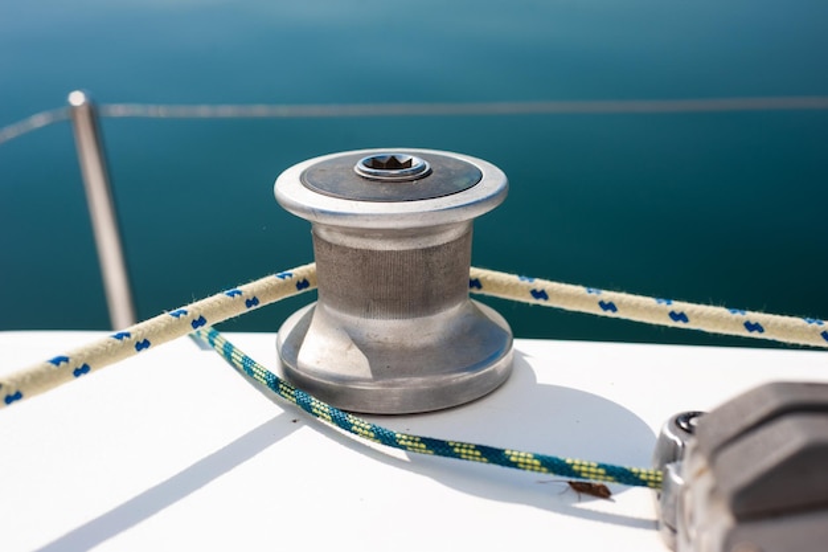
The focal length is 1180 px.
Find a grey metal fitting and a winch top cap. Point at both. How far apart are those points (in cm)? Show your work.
Grey metal fitting: at (394, 281), depth ≈ 50.3 cm
Winch top cap: at (392, 188), depth ≈ 49.8 cm
Offset across the image ≈ 3.9 cm
Depth offset = 50.3 - 49.8 = 0.5 cm
Total distance = sqrt(offset across the image^2 + depth offset^2) = sqrt(3.9^2 + 0.5^2) = 3.9 cm
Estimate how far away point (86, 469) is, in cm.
48.2
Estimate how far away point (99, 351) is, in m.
0.486
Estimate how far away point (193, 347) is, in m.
0.579
